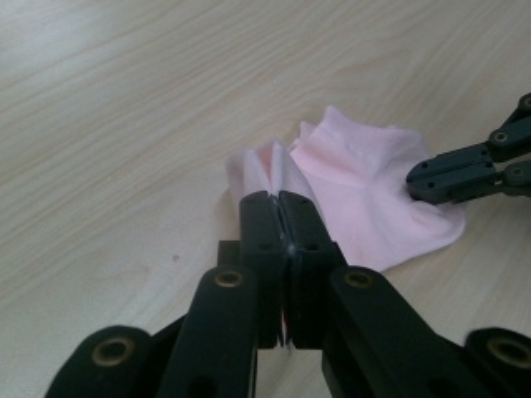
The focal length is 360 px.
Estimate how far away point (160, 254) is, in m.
0.176
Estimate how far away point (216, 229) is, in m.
0.186
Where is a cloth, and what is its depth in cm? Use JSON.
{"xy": [349, 161], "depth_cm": 19.7}
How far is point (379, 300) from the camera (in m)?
0.065
